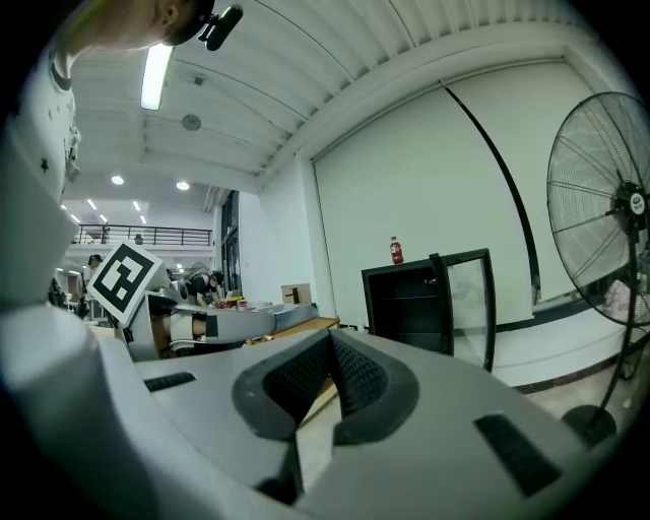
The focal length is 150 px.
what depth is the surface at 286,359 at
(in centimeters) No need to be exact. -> Approximately 6 cm.
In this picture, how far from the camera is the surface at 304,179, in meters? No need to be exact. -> Approximately 1.76 m.
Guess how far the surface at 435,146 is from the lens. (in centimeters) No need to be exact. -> Approximately 93 cm.
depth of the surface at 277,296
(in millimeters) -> Approximately 2028 mm.
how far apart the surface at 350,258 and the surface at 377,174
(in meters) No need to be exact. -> Approximately 0.84 m.
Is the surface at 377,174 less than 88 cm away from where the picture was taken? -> No.
